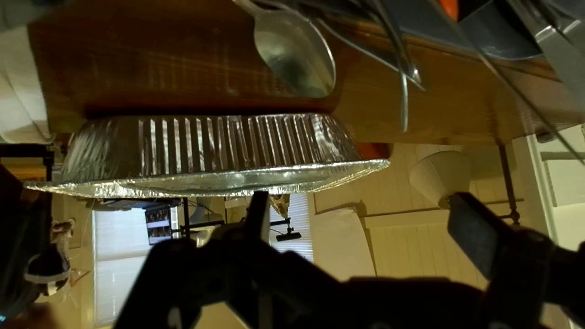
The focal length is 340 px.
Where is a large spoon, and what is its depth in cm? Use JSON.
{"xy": [291, 45], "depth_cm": 19.9}
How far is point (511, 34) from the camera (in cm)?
26.0
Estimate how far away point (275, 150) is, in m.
0.29
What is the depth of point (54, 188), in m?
0.25
